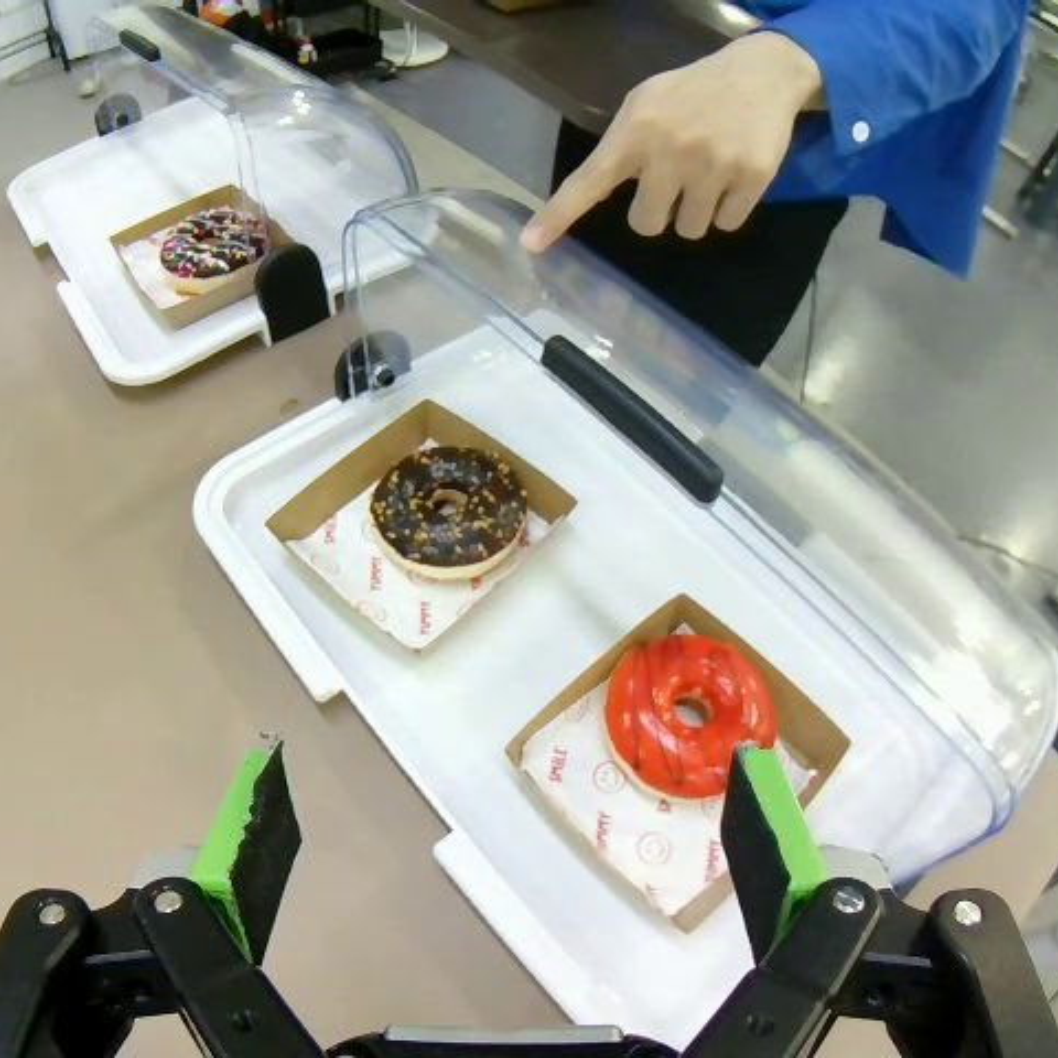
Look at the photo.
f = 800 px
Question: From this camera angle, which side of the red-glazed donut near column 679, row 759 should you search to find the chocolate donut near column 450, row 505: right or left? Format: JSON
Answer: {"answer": "left"}

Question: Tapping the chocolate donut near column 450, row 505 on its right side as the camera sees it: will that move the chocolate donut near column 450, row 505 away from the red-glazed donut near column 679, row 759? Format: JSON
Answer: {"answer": "yes"}

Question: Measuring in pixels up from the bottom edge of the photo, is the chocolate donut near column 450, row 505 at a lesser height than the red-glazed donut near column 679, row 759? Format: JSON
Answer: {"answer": "no"}

